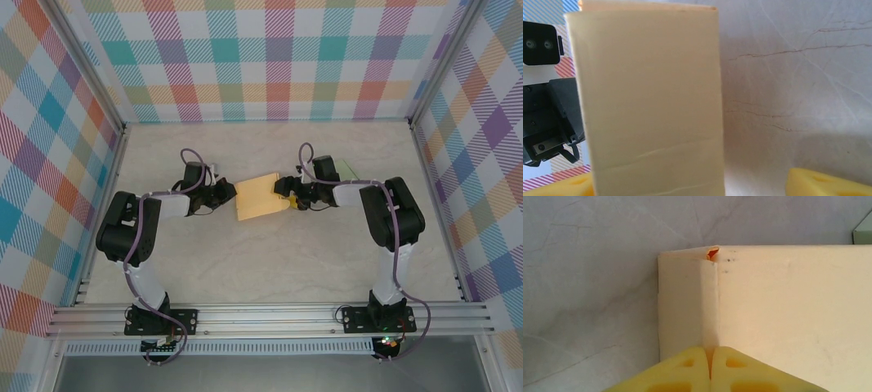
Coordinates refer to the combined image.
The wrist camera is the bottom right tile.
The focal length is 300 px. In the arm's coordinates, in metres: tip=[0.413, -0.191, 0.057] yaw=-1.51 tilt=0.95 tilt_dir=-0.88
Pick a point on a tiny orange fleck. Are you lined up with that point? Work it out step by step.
Tiny orange fleck: pixel (712, 252)
Where the gripper would land if lowered vertically: (638, 344)
Error right in the picture ~ 0.003 m
Error up in the picture ~ 0.034 m
Picture right, in the arm's axes = (cos(yaw), sin(yaw)) = (cos(-1.51), sin(-1.51)) = (0.061, -0.998)
Picture up, in the arm's axes = (-sin(yaw), cos(yaw)) = (0.998, 0.061)
Move = error right * picture right + error up * picture up = 0.003 * (0.061, -0.998) + 0.034 * (0.998, 0.061) = (0.034, -0.001) m
Target = tip + move = (0.413, -0.191) + (0.034, -0.001) = (0.447, -0.192) m
Distance to move = sqrt(0.034**2 + (-0.001)**2) = 0.034 m
Lined up (within 0.02 m)? 0.034 >= 0.02, so no
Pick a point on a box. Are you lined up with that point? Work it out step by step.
Box: pixel (812, 319)
Where the gripper would land if lowered vertically: (638, 344)
Error right in the picture ~ 0.039 m
Error up in the picture ~ 0.010 m
Picture right, in the arm's axes = (cos(yaw), sin(yaw)) = (cos(-1.51), sin(-1.51)) = (0.061, -0.998)
Picture up, in the arm's axes = (-sin(yaw), cos(yaw)) = (0.998, 0.061)
Move = error right * picture right + error up * picture up = 0.039 * (0.061, -0.998) + 0.010 * (0.998, 0.061) = (0.012, -0.038) m
Target = tip + move = (0.413, -0.191) + (0.012, -0.038) = (0.425, -0.229) m
Distance to move = sqrt(0.012**2 + (-0.038)**2) = 0.040 m
Lined up (within 0.02 m)? 0.040 >= 0.02, so no
